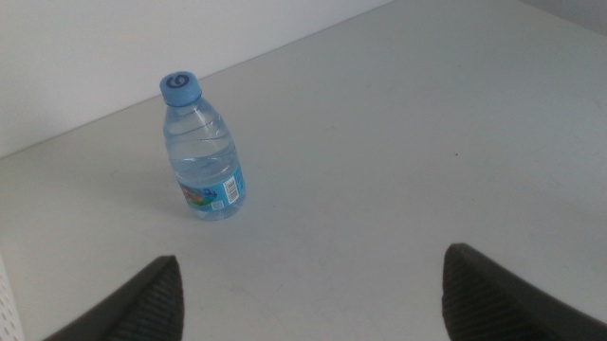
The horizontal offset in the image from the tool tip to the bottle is 9.8 cm to the left.
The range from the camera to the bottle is 39.8 cm.
